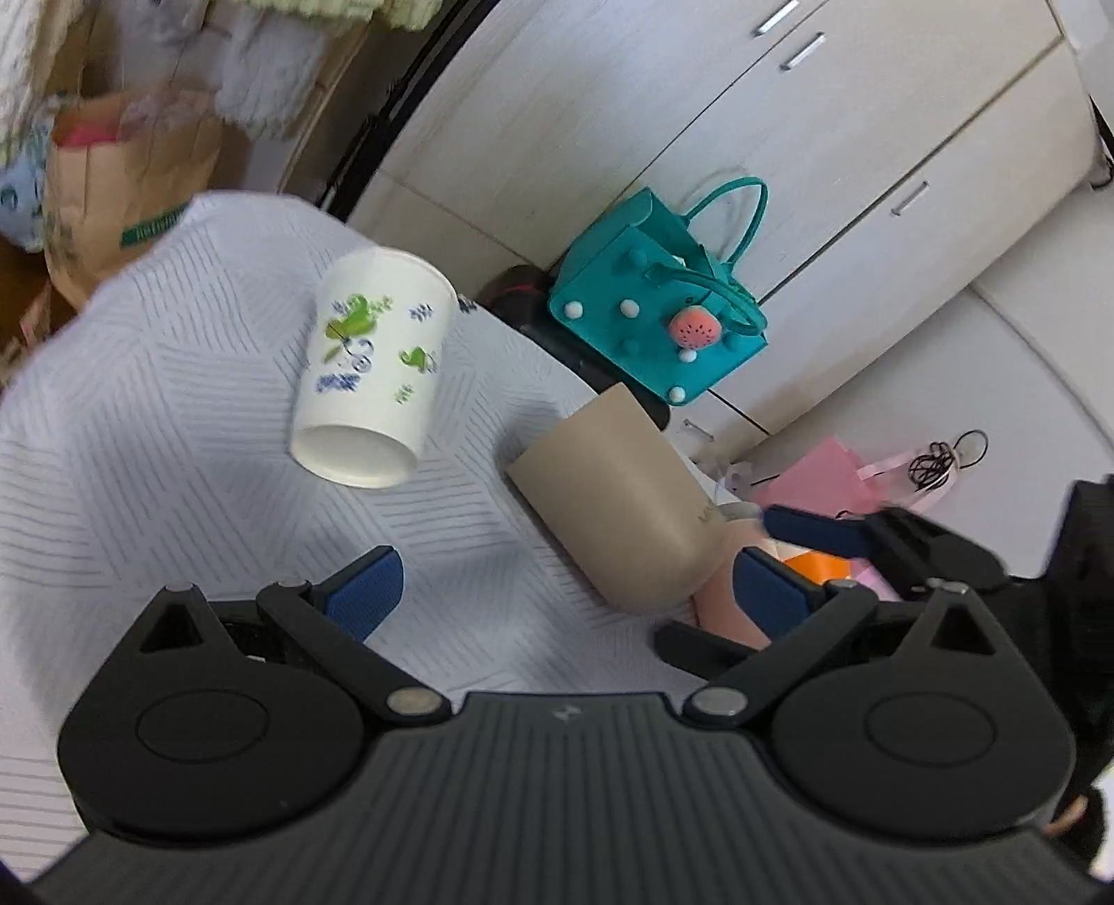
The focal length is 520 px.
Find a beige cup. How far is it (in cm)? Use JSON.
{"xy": [620, 502], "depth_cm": 23.6}
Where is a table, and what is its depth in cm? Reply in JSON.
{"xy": [140, 432], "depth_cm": 14.7}
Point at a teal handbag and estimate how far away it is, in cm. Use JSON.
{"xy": [655, 328], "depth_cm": 72.9}
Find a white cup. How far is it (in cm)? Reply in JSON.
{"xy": [370, 376], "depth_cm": 17.6}
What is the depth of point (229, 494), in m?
0.16
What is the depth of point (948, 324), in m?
0.91
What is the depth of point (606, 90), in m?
0.65
